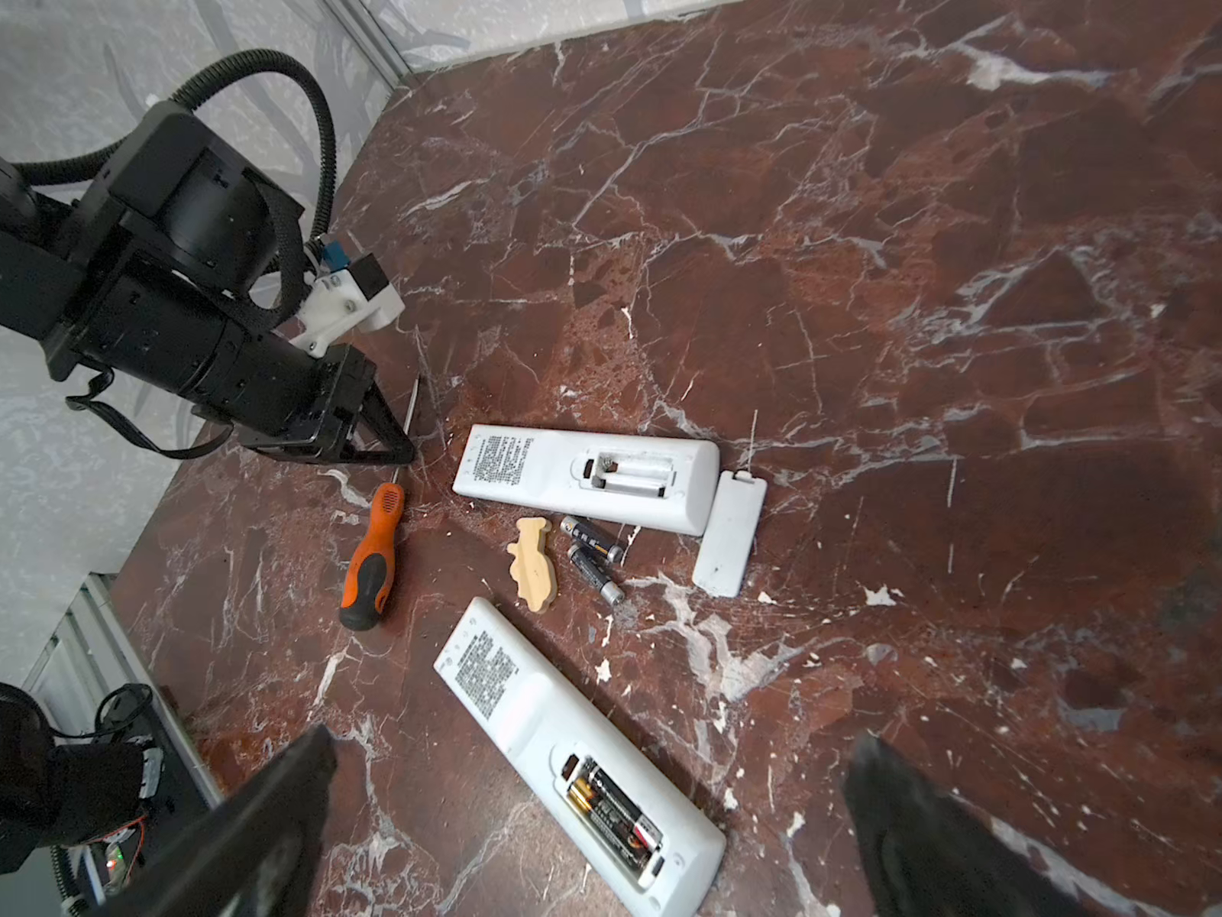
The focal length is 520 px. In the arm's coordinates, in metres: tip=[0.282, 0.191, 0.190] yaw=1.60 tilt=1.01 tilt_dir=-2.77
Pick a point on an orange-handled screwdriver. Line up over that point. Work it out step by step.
Orange-handled screwdriver: at (371, 556)
Where the gripper would land: (761, 739)
Gap right in the image: about -0.249 m
Gap up in the image: about 0.111 m
Image right, in the arm's axes = (cos(yaw), sin(yaw)) = (cos(1.60), sin(1.60)) = (-0.029, 1.000)
Image up, in the arm's axes = (-sin(yaw), cos(yaw)) = (-1.000, -0.029)
Move = gap right * image right + gap up * image up = -0.249 * (-0.029, 1.000) + 0.111 * (-1.000, -0.029) = (-0.104, -0.252) m
Goal = tip + move = (0.282, 0.191) + (-0.104, -0.252) = (0.178, -0.061) m
Length of the move = sqrt((-0.104)^2 + (-0.252)^2) = 0.273 m
Already lined up (within 0.02 m)? 0.273 >= 0.02, so no
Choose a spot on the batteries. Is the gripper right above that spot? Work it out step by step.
Batteries: at (608, 807)
Where the gripper would land: (761, 739)
Gap right in the image: about -0.070 m
Gap up in the image: about -0.026 m
Image right, in the arm's axes = (cos(yaw), sin(yaw)) = (cos(1.60), sin(1.60)) = (-0.029, 1.000)
Image up, in the arm's axes = (-sin(yaw), cos(yaw)) = (-1.000, -0.029)
Move = gap right * image right + gap up * image up = -0.070 * (-0.029, 1.000) + (-0.026) * (-1.000, -0.029) = (0.028, -0.069) m
Goal = tip + move = (0.282, 0.191) + (0.028, -0.069) = (0.310, 0.122) m
Length of the move = sqrt(0.028^2 + (-0.069)^2) = 0.074 m
Lined up (within 0.02 m)? 0.074 >= 0.02, so no
